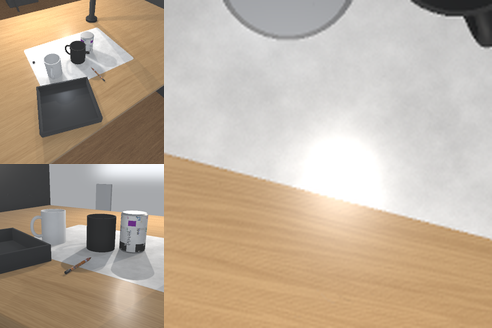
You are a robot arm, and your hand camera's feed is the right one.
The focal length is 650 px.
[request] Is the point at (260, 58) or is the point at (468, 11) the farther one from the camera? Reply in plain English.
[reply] The point at (260, 58).
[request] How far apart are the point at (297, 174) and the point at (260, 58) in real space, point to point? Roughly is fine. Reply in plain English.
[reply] Around 101 mm.
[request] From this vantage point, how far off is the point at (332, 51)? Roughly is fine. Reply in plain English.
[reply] I'd estimate 455 mm.
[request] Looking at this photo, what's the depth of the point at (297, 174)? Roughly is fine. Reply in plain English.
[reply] About 509 mm.
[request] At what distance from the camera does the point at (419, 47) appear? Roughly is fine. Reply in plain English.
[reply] About 456 mm.
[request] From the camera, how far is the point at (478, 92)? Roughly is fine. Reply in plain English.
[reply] Roughly 476 mm from the viewpoint.
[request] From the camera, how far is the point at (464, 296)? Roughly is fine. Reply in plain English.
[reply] Maybe 578 mm.
